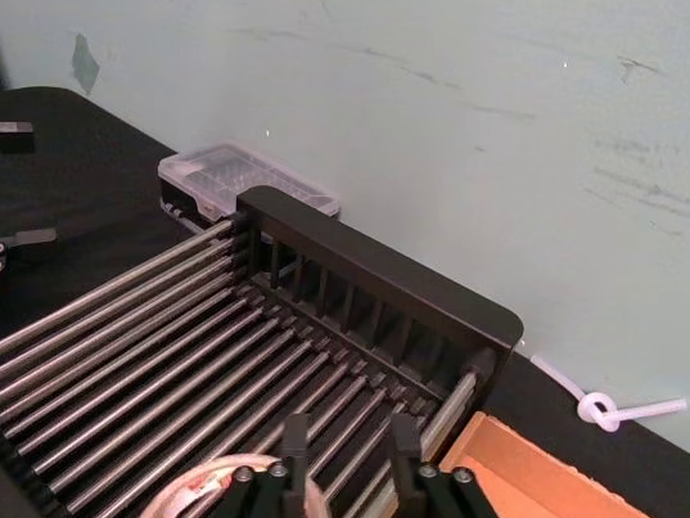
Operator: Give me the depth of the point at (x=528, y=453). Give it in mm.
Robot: 287mm.
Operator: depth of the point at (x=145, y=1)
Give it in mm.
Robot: 537mm.
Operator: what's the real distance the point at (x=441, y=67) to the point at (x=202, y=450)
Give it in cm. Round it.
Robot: 29cm.
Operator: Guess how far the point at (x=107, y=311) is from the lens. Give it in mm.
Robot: 299mm.
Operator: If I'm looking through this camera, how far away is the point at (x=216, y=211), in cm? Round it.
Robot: 43cm.
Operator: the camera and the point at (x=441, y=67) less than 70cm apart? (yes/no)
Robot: Yes.
